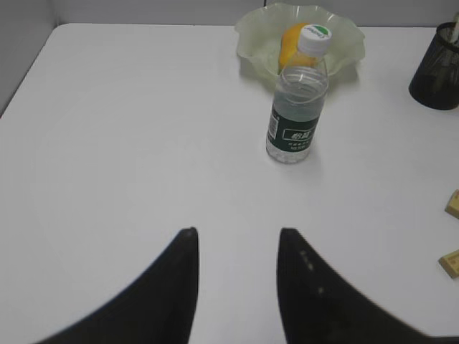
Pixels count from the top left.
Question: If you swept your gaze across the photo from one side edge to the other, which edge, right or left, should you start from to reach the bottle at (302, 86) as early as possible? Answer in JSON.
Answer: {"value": "right"}

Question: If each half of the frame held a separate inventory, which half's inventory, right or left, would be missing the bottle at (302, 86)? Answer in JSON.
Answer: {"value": "left"}

